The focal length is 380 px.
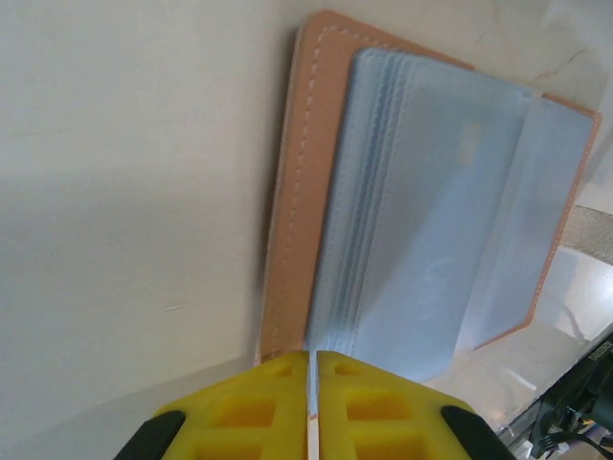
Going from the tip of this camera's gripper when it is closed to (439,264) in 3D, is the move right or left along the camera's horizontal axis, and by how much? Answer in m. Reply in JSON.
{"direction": "right", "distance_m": 0.039}

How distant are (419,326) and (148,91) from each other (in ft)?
0.323

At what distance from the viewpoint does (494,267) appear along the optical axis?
149 millimetres

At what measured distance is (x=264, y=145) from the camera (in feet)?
0.255

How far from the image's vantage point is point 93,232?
64mm

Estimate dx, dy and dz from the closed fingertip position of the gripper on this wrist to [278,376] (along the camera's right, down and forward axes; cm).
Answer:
(-0.7, -0.5, -1.6)

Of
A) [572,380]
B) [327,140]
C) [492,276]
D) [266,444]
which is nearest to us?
[266,444]

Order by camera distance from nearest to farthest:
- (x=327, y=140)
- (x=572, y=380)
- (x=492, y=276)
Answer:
(x=327, y=140) < (x=492, y=276) < (x=572, y=380)

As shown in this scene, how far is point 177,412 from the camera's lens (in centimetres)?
6.3

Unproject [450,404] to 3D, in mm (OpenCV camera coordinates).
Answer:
(25, 30, 64)

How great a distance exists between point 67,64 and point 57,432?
6.7 cm

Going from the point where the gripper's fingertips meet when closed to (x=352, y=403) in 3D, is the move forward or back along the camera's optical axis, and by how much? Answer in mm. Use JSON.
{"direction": "back", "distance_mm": 23}

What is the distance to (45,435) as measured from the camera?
71 millimetres

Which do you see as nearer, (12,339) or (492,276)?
(12,339)

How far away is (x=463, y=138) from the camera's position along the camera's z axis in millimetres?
101

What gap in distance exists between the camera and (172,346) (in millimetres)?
81

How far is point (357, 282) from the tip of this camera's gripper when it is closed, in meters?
0.024

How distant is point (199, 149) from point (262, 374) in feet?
0.153

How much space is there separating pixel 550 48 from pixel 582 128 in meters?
0.044

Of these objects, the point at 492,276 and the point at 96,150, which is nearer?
the point at 96,150

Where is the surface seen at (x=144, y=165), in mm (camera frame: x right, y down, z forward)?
(-29, -11, 66)

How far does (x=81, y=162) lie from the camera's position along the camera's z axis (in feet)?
0.197

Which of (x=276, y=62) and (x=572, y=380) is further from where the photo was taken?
(x=572, y=380)

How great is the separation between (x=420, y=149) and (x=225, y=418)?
73 millimetres

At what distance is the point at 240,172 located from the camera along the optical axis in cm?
7.7

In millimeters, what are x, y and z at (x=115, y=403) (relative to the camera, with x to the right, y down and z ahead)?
(-40, 36, 78)

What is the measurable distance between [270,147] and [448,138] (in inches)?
1.92
